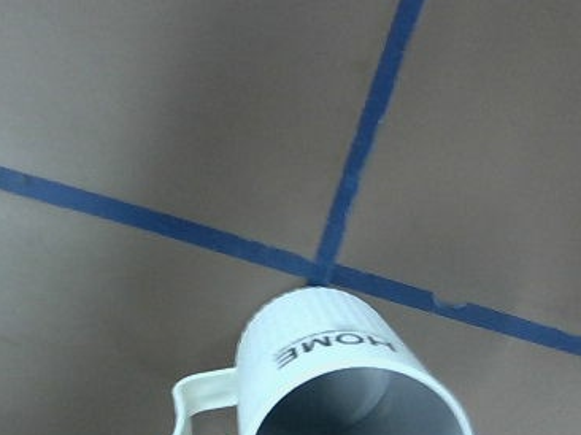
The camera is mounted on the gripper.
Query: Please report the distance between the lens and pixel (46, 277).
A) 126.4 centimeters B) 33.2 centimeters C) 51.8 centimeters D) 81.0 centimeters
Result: B) 33.2 centimeters
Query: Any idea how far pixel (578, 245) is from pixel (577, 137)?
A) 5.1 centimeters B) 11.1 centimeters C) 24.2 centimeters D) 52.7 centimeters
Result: A) 5.1 centimeters
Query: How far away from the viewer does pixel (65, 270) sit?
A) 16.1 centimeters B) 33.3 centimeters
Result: B) 33.3 centimeters
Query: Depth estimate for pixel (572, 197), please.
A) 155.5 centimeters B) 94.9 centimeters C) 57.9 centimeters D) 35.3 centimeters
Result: D) 35.3 centimeters
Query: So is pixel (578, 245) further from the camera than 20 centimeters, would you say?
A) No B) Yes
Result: B) Yes
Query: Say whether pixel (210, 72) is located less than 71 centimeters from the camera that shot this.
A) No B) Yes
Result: B) Yes
